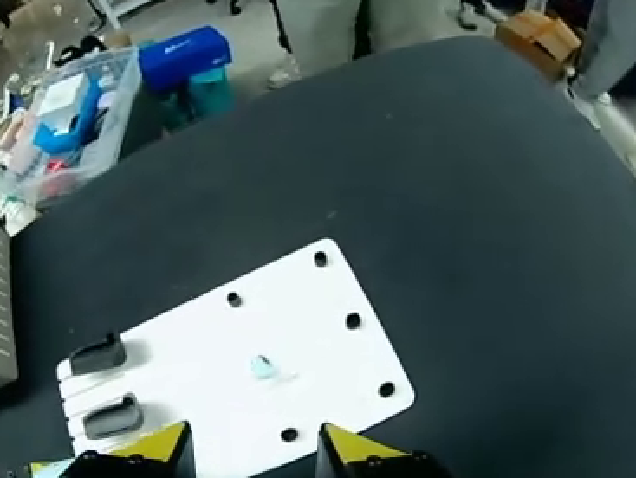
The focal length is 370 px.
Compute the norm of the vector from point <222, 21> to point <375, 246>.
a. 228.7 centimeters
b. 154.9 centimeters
a. 228.7 centimeters
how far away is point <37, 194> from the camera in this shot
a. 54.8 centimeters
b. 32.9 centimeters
a. 54.8 centimeters
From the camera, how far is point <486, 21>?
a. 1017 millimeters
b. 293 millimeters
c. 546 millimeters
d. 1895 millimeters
d. 1895 millimeters
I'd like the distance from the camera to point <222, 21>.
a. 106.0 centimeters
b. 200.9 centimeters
b. 200.9 centimeters
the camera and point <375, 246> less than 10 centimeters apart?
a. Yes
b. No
b. No
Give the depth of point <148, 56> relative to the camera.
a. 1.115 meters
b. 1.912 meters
a. 1.115 meters
